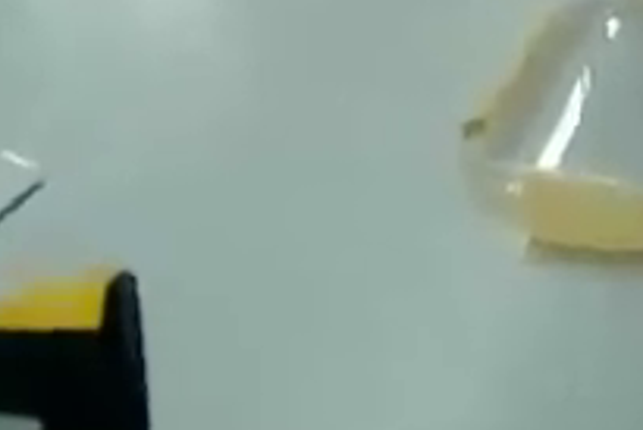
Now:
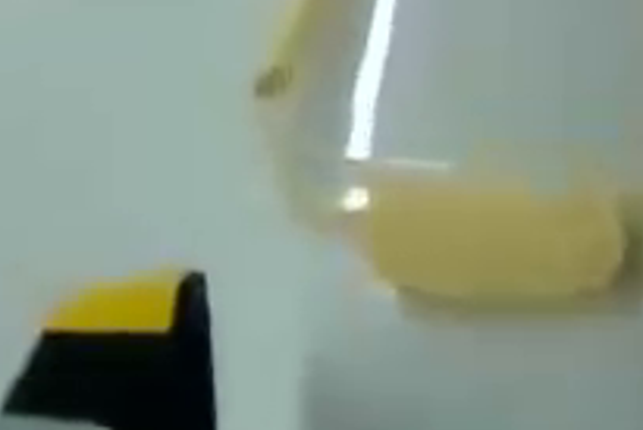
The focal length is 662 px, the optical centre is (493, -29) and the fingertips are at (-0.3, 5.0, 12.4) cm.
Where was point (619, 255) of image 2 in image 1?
out of view
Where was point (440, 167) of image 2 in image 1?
[565, 173]
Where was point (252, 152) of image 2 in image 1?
[455, 165]
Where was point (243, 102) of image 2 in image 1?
[453, 137]
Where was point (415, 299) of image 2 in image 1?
[536, 246]
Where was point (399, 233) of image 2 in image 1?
[533, 203]
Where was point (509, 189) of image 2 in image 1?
[606, 188]
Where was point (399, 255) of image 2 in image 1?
[531, 215]
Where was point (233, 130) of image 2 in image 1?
[443, 153]
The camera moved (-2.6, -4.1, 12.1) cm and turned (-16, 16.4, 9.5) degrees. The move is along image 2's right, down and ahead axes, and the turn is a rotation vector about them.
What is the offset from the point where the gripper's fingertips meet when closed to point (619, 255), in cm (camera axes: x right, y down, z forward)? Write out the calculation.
In image 1: out of view, so can't triangulate
Depth by eye: about 14.0 cm
Right of the camera: about 2.9 cm
Down from the camera: about 6.5 cm
From the fingertips = (right, down, depth) - fingertips = (2.9, 6.5, 14.0) - (-0.3, 5.0, 12.4) = (3.2, 1.5, 1.6) cm
Would closing now pinch that exact spot? no
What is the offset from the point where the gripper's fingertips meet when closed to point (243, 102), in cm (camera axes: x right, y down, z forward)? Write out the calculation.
In image 1: (453, 137)
Lens distortion: large, but it has little effect on this depth
Without the rotation = (453, 137) rotated by (16, -16.4, -9.5) degrees = (272, -27)
Parallax in y = -27 - 102 = -129 px
Pixels from centre = -27 - (-29) = 2 px
Depth = (focal length * move down - pixels from centre * move ahead) / parallax = (662 * (-4.1) - 2 * 12.1) / (-129) = (-2714.2 - 24.2) / (-129) = -2738.4 / (-129) = 21.2 cm
Right of the camera: about -8.6 cm
Down from the camera: about 4.5 cm
From the fingertips = (right, down, depth) - fingertips = (-8.6, 4.5, 21.2) - (-0.3, 5.0, 12.4) = (-8.3, -0.5, 8.8) cm
Would closing now pinch that exact spot? no
